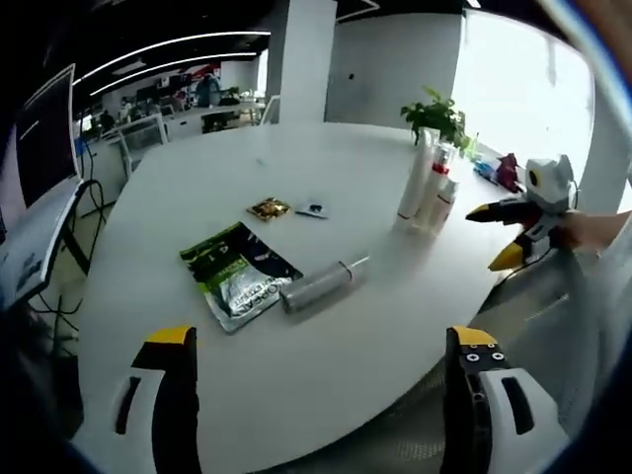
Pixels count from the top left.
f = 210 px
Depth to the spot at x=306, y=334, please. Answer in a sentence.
The depth is 206 millimeters.
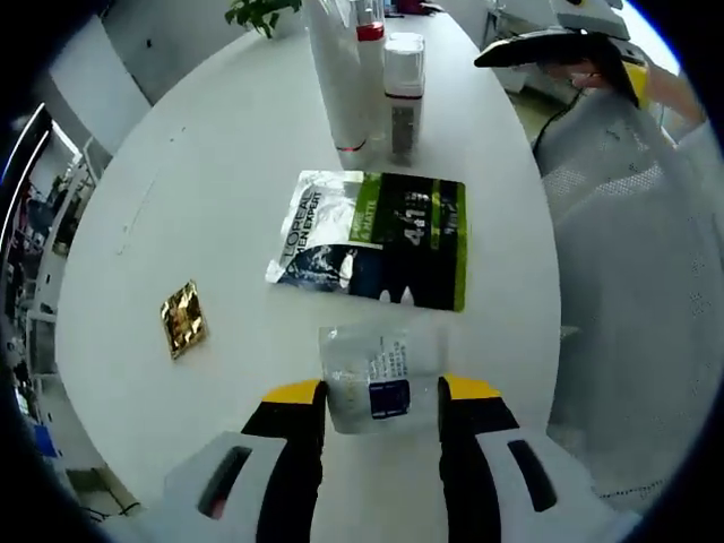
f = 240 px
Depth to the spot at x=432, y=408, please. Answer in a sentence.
The depth is 114 millimeters.
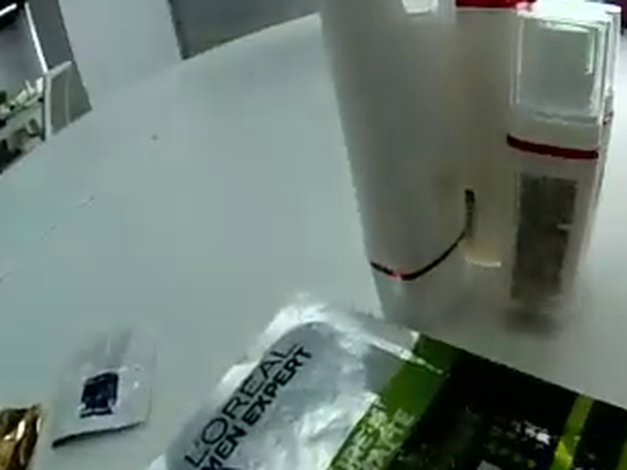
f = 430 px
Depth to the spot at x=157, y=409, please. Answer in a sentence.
The depth is 171 millimeters.
